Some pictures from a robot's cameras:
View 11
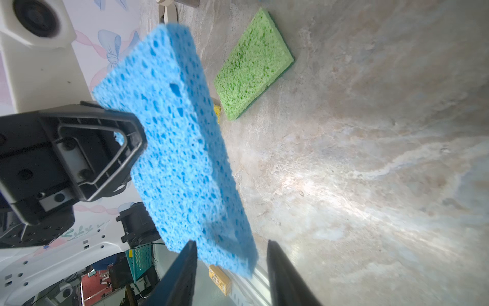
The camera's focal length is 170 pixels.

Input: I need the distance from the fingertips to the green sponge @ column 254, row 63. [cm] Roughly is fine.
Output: 20 centimeters.
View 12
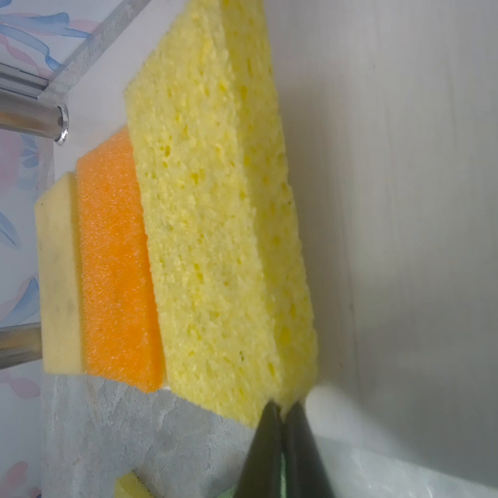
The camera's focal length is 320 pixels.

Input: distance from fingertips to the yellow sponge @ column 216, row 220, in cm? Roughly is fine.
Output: 6 centimeters.
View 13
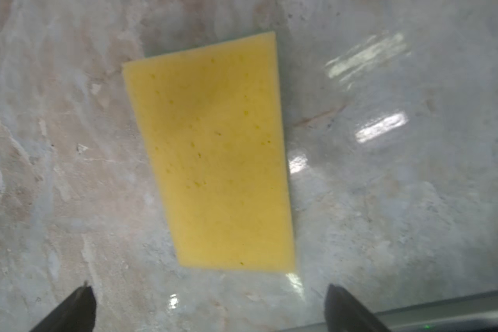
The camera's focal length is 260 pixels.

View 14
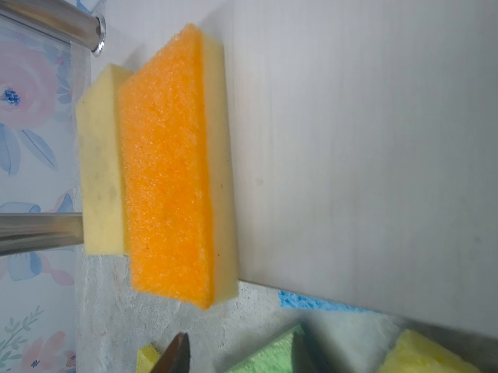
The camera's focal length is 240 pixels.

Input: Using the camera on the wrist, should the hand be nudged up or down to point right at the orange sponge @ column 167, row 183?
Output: Up.
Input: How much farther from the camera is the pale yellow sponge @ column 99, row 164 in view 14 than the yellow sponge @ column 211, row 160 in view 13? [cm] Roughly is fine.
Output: 3 centimeters.
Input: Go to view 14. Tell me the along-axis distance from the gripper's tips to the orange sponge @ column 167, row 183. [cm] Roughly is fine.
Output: 5 centimeters.
